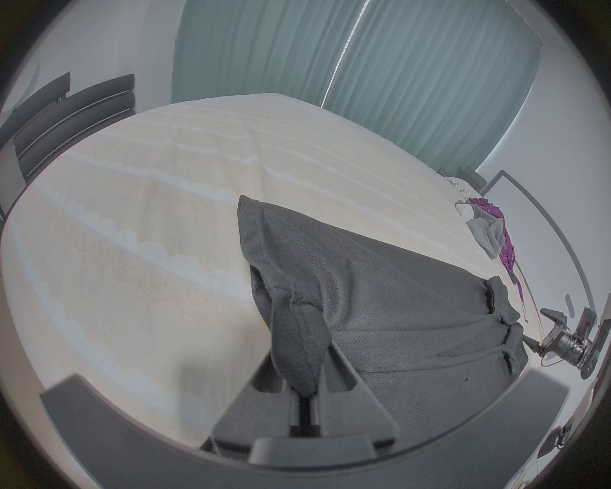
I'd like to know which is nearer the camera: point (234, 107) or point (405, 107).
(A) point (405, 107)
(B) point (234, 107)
(B)
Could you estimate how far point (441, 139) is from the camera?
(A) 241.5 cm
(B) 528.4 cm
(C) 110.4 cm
(C)
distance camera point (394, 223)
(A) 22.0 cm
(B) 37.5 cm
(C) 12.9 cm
(A)
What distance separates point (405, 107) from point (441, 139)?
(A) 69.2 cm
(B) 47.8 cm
(B)
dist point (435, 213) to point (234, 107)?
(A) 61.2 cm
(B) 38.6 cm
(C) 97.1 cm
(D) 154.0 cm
(A)
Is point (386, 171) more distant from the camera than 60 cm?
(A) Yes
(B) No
(B)
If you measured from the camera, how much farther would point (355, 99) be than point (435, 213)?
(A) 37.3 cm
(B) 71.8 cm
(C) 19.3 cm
(B)
